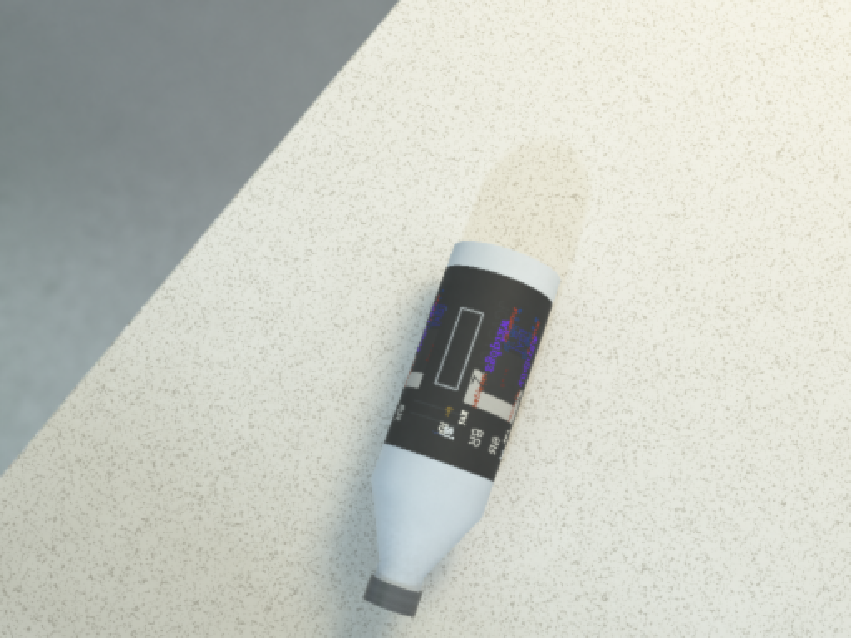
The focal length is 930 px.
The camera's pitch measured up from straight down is 11°.
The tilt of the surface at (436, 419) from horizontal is 16°.
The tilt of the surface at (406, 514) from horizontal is 30°.
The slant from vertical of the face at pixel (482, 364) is 81°.
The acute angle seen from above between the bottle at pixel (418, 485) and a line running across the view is 71°.
